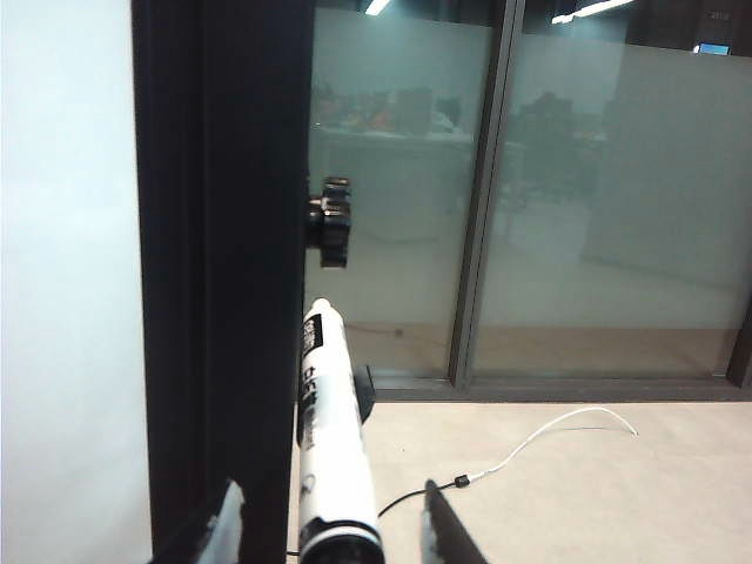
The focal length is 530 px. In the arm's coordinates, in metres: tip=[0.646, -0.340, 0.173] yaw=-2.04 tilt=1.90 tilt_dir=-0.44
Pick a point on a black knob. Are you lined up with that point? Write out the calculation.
Black knob: at (331, 220)
Spot straight below the gripper: (331, 506)
Error right in the picture ≈ -0.006 m
Error up in the picture ≈ 0.037 m
Picture right, in the arm's axes = (cos(yaw), sin(yaw)) = (cos(-2.04), sin(-2.04)) = (-0.452, -0.892)
Picture up, in the arm's axes = (-sin(yaw), cos(yaw)) = (0.892, -0.452)
Move = error right * picture right + error up * picture up = -0.006 * (-0.452, -0.892) + 0.037 * (0.892, -0.452) = (0.036, -0.011) m
Goal = tip + move = (0.646, -0.340) + (0.036, -0.011) = (0.682, -0.351) m
Length of the move = sqrt(0.036^2 + (-0.011)^2) = 0.038 m
Lined up (within 0.02 m)? 0.038 >= 0.02, so no
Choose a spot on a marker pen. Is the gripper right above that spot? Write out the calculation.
Marker pen: at (331, 441)
Spot straight below the gripper: (331, 506)
Error right in the picture ≈ -0.003 m
Error up in the picture ≈ 0.021 m
Picture right, in the arm's axes = (cos(yaw), sin(yaw)) = (cos(-2.04), sin(-2.04)) = (-0.452, -0.892)
Picture up, in the arm's axes = (-sin(yaw), cos(yaw)) = (0.892, -0.452)
Move = error right * picture right + error up * picture up = -0.003 * (-0.452, -0.892) + 0.021 * (0.892, -0.452) = (0.020, -0.007) m
Goal = tip + move = (0.646, -0.340) + (0.020, -0.007) = (0.666, -0.347) m
Length of the move = sqrt(0.020^2 + (-0.007)^2) = 0.021 m
Lined up (within 0.02 m)? 0.021 >= 0.02, so no
